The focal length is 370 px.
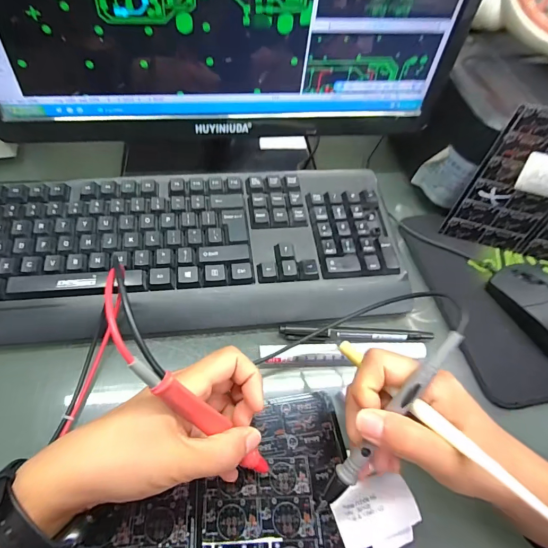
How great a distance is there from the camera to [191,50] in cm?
48.8

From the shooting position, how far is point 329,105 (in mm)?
370

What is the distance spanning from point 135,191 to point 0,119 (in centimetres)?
14.1

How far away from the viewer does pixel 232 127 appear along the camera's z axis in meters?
0.36

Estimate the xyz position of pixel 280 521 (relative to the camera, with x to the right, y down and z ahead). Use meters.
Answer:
(0.003, 0.165, 0.254)

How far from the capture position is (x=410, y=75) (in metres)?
0.36

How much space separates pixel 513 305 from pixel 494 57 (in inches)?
10.01

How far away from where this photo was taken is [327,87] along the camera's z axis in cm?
35.3

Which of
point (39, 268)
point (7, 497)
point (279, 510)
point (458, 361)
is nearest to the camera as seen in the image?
point (7, 497)

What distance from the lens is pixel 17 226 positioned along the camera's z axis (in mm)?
311

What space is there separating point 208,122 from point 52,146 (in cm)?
21.5

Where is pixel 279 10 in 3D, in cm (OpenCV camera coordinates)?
(0.3, -21.9, 29.6)

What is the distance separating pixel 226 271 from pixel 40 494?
20.1 centimetres

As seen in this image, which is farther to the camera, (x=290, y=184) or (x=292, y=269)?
(x=290, y=184)

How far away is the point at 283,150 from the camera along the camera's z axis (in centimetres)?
51.7

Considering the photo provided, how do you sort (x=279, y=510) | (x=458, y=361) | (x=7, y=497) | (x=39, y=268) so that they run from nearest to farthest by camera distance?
(x=7, y=497), (x=279, y=510), (x=39, y=268), (x=458, y=361)

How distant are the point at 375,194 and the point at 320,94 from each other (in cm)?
11.6

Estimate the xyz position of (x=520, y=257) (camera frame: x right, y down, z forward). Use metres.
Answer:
(0.265, -0.020, 0.426)

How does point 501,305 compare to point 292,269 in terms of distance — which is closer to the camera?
point 292,269

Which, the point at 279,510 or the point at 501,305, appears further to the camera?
the point at 501,305

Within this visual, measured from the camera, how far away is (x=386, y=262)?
1.170ft

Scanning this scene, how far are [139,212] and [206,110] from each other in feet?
0.40

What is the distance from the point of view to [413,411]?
0.23m
